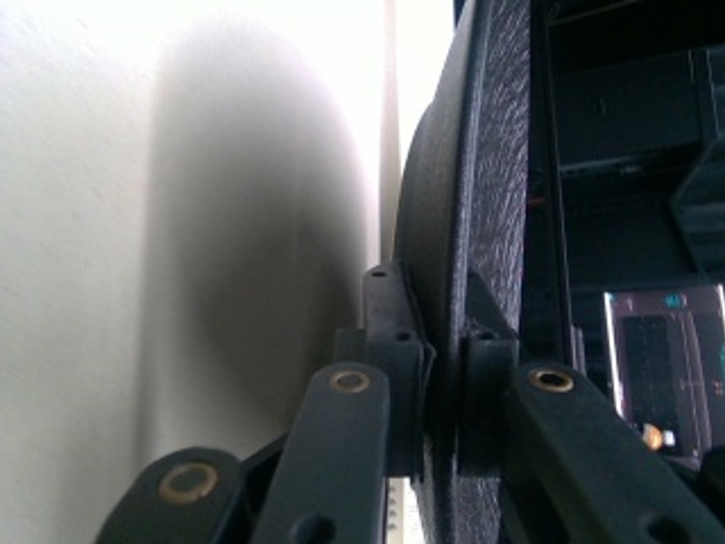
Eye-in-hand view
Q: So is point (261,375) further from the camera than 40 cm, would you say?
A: no
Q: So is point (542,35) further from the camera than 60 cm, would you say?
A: yes
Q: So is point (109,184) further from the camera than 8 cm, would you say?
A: yes
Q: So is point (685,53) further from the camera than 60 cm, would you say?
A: yes
